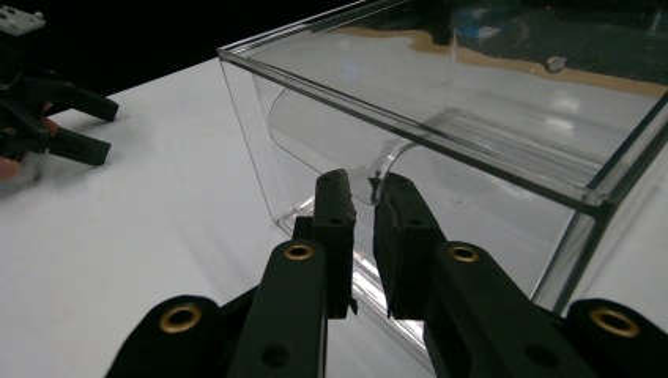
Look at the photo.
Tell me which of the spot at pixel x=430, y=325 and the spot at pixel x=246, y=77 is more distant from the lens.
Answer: The spot at pixel x=246, y=77
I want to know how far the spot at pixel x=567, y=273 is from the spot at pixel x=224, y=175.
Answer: About 25 cm
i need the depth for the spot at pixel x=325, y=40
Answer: About 18 cm
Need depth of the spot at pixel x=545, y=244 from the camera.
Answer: About 7 cm
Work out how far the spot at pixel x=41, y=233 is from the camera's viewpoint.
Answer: About 25 cm
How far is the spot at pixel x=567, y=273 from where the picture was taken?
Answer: About 7 cm
